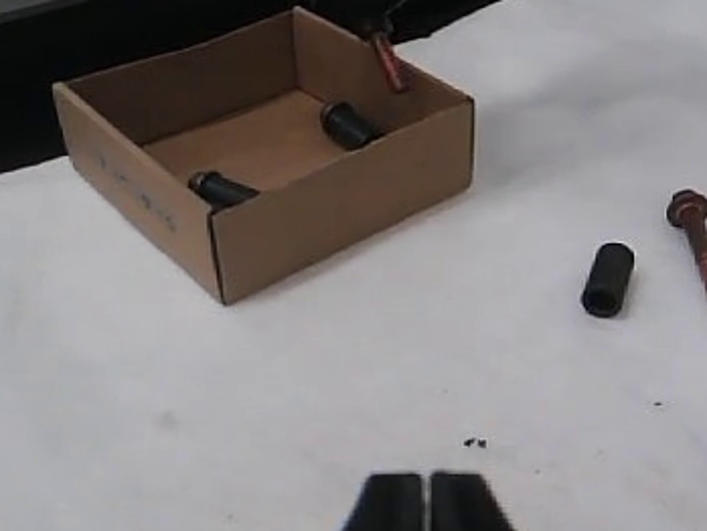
For this image, determine the depth of pixel [643, 150]. Report lengths in millimetres. Reply in plain English.

Maybe 519 millimeters.

For this image, determine the depth of pixel [535, 104]. Report lengths in millimetres. Reply in plain English.

Maybe 564 millimeters.

For this image, determine the depth of pixel [189, 493]. Report lengths in millimetres. Reply in plain English.

Maybe 353 millimeters.

For this image, determine the depth of pixel [594, 124]. Report lengths in millimetres. Reply in plain English.

Maybe 543 millimeters.

For this image, determine the depth of pixel [458, 120]. Report lengths in millimetres. Reply in plain English.

Maybe 472 millimeters.

